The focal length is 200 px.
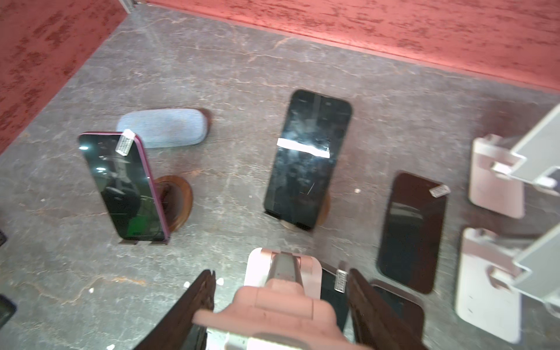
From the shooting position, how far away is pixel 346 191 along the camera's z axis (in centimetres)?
31.2

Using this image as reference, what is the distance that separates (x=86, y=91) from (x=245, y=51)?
1.173 ft

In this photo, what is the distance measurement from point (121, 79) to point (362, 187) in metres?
0.538

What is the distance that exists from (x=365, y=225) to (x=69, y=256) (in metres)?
0.460

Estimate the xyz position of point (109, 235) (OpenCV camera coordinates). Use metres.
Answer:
(-0.268, 0.098, 0.315)

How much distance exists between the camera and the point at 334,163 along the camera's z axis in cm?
22.0

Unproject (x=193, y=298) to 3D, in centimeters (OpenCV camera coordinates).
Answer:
(-3.3, 4.7, 7.7)

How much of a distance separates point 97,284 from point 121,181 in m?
0.172

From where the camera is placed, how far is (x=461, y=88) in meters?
0.363

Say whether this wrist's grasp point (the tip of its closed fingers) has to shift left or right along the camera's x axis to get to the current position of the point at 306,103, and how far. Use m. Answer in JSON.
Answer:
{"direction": "right", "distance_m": 0.034}

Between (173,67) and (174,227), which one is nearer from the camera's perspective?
(174,227)

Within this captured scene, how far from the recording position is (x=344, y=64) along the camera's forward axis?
405mm

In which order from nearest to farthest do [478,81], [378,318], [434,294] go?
1. [378,318]
2. [434,294]
3. [478,81]

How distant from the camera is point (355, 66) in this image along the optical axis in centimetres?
40.1

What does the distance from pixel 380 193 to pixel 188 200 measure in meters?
0.304

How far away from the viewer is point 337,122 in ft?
0.695

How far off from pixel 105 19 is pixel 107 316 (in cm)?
67.2

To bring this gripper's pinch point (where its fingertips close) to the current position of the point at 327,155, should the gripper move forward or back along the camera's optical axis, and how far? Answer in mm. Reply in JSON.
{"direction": "forward", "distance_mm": 126}

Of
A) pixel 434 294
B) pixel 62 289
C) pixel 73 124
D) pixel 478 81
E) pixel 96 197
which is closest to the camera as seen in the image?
pixel 434 294

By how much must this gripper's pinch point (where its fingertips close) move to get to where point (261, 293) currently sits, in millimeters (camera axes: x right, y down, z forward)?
(-5, -2, -12)

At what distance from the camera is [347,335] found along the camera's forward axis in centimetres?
24.4

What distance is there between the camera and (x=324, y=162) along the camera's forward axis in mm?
223

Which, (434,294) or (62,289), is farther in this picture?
(62,289)

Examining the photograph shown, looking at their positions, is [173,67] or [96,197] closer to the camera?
[96,197]

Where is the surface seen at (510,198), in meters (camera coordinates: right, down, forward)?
(0.337, 0.039, 0.284)

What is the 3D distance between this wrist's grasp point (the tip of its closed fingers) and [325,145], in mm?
157

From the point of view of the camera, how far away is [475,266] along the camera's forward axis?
10.13 inches
